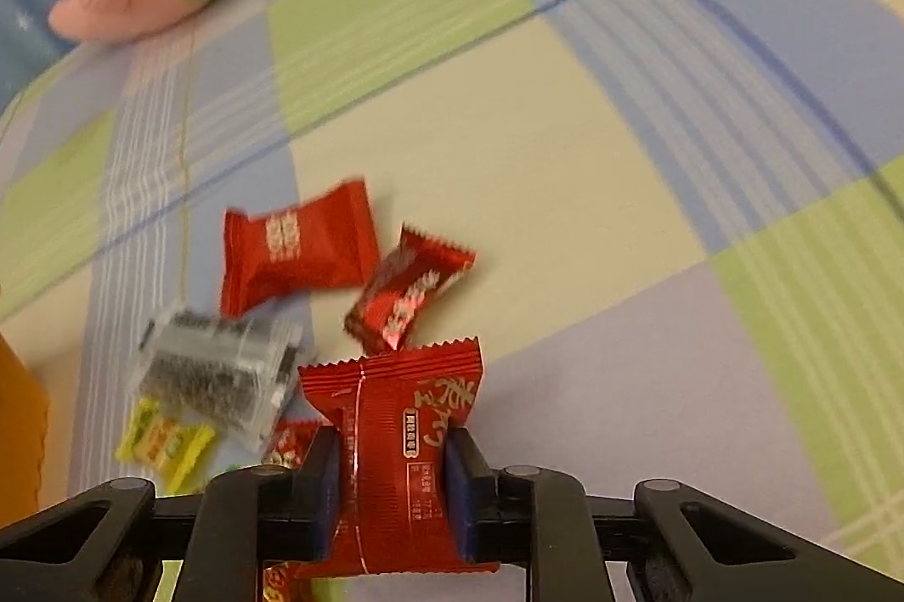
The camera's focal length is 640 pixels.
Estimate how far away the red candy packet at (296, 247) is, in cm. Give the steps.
Real size ~ 6.4 cm
Endpoints: (225, 265), (374, 228)
Apparent size = sqrt((374 - 225)**2 + (265 - 228)**2) = 154 px
Distance = focal length * real size / apparent size = 640 * 6.4 / 154 = 26.6 cm
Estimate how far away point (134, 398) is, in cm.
28.4
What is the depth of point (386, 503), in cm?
13.2
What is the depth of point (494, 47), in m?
0.298
